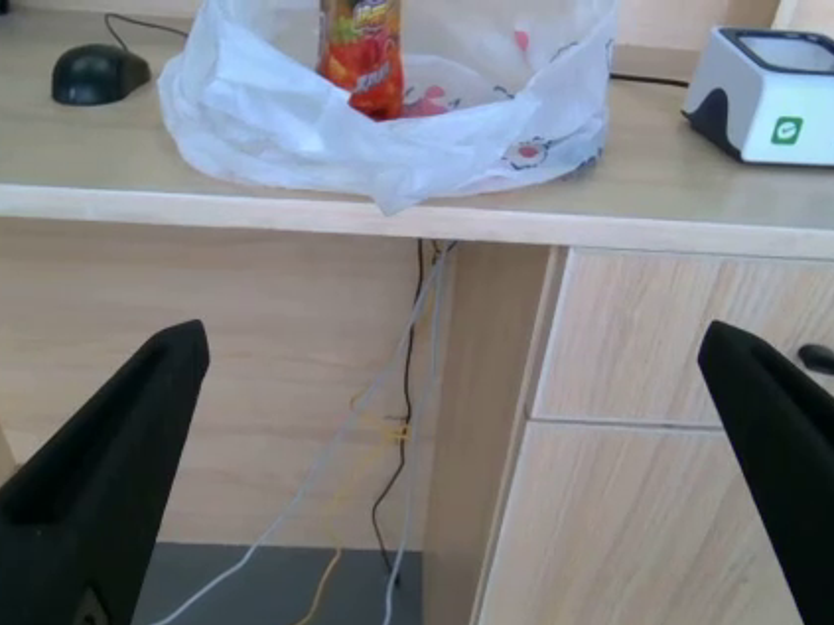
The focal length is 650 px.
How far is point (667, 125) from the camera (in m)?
0.502
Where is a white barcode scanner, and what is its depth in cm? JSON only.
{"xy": [791, 99], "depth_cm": 41.9}
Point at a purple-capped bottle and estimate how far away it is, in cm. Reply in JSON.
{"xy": [363, 50], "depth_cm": 43.4}
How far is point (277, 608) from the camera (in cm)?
120.4
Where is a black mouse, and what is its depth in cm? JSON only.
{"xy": [97, 75], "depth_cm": 47.5}
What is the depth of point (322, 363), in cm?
102.5
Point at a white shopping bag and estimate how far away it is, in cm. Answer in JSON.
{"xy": [275, 119], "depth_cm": 28.9}
